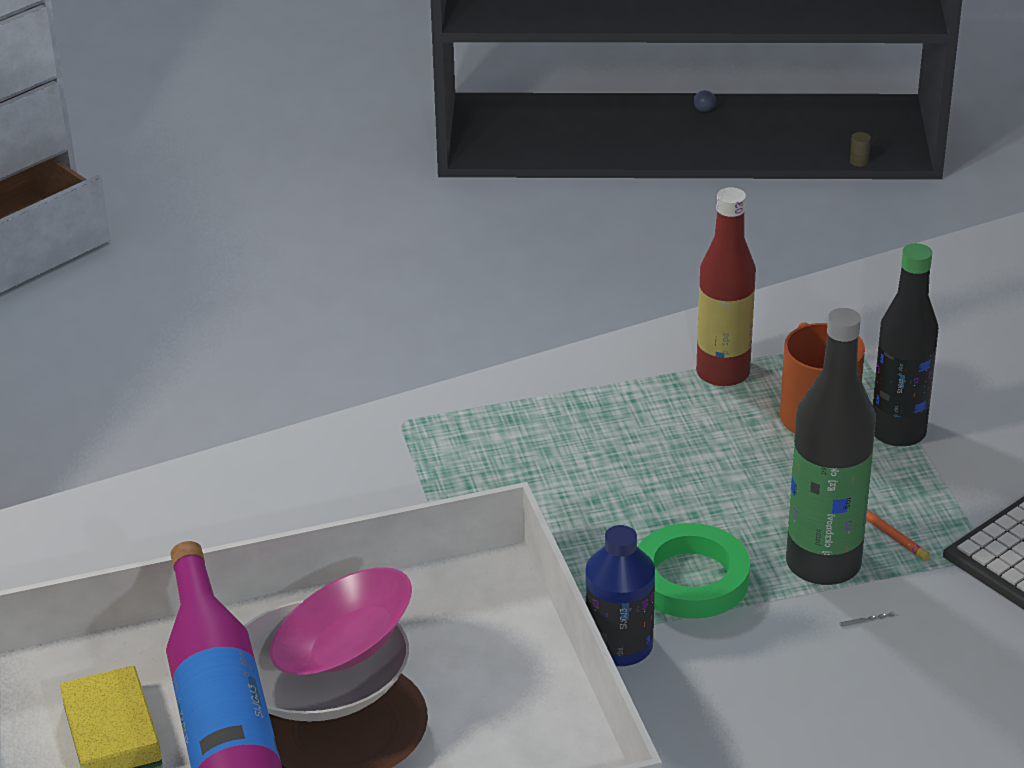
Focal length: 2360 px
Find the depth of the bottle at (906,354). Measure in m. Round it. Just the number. 2.4
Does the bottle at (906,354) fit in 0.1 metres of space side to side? Yes.
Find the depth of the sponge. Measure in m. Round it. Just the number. 2.2
